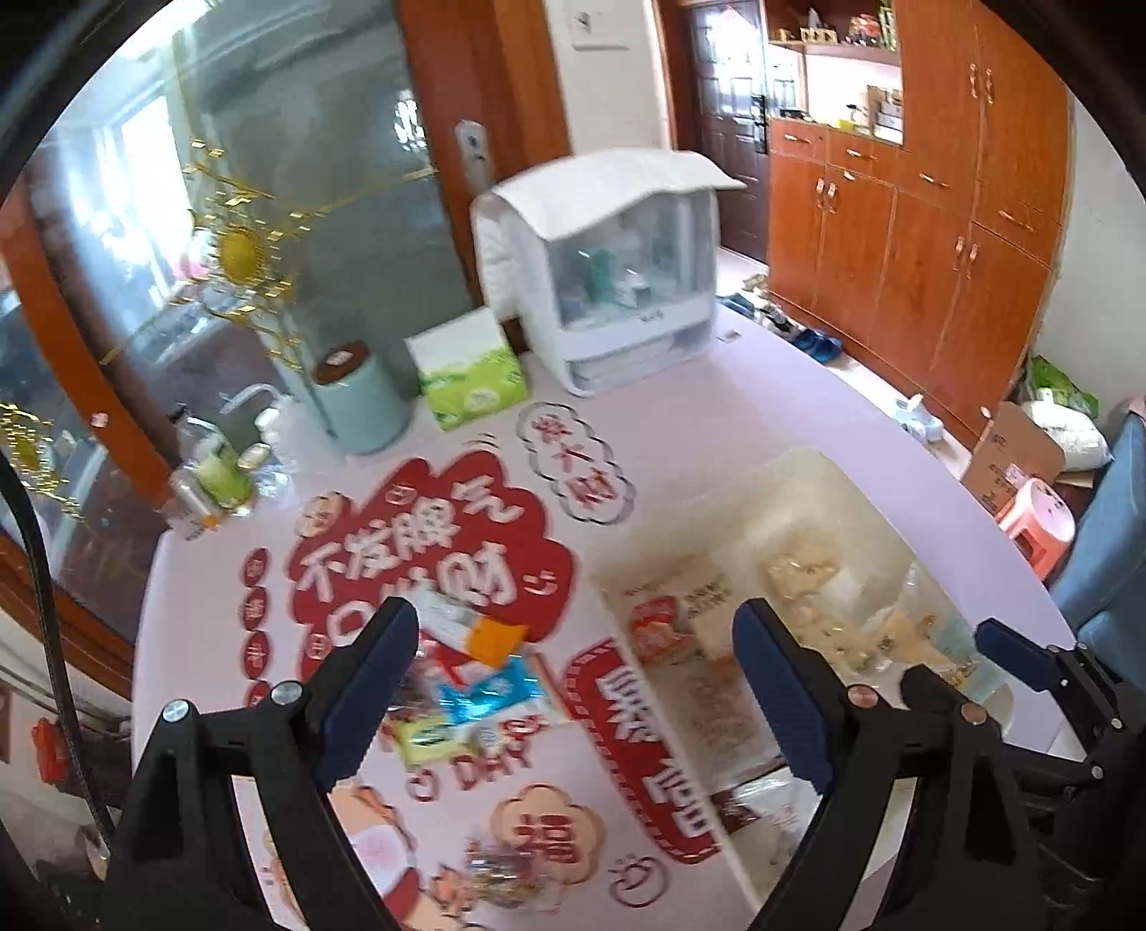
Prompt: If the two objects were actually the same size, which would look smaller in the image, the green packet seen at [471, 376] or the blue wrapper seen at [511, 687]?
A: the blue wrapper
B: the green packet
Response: B

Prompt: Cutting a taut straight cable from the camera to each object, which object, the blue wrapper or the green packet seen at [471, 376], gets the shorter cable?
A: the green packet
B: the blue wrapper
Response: B

